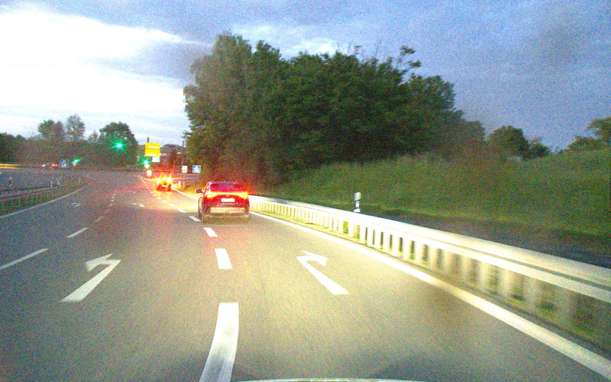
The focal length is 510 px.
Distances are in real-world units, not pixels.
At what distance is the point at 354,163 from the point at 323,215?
36.7ft

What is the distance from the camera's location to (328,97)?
33.2 metres

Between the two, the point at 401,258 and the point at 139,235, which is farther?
the point at 139,235

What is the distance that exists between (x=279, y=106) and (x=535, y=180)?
24.1 metres

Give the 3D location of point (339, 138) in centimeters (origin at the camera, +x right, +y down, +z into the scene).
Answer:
(196, -323, 3513)

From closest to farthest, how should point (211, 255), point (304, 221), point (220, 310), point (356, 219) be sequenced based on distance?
point (220, 310)
point (211, 255)
point (356, 219)
point (304, 221)

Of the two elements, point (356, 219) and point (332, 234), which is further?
point (332, 234)

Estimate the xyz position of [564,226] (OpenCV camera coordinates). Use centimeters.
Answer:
(405, 59, 820)

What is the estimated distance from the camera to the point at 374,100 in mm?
36876

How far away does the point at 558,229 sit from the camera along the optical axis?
843 cm

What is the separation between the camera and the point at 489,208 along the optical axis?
36.4ft

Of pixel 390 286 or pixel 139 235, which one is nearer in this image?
pixel 390 286

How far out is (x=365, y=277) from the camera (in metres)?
8.78

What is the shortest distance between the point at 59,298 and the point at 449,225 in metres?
7.36

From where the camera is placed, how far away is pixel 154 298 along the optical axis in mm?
7062

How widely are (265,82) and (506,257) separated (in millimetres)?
37939

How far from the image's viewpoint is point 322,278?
8.64 m

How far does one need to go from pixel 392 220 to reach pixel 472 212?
264 cm

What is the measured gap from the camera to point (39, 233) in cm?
1597

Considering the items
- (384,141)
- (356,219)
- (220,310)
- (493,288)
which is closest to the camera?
(220,310)

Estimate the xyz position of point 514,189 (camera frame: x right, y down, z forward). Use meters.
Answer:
(4.65, 0.03, 11.74)

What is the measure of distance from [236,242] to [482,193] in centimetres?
654

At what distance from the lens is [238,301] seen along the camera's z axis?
23.1 feet
